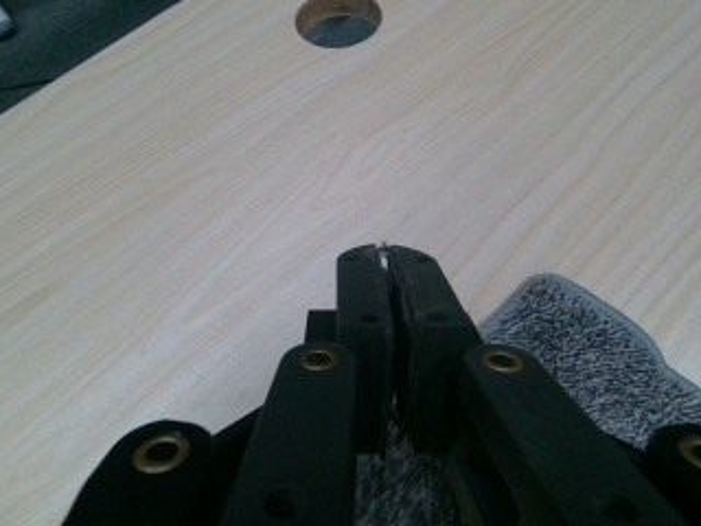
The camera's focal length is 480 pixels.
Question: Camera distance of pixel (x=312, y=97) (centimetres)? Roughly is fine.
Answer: About 25cm.

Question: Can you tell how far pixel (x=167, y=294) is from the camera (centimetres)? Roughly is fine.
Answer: About 20cm.

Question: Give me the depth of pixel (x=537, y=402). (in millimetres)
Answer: About 65mm.

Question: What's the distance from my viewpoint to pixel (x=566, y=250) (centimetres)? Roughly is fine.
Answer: About 20cm.

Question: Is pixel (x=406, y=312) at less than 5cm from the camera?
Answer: No.

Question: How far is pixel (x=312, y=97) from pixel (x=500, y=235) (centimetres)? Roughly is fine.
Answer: About 12cm.

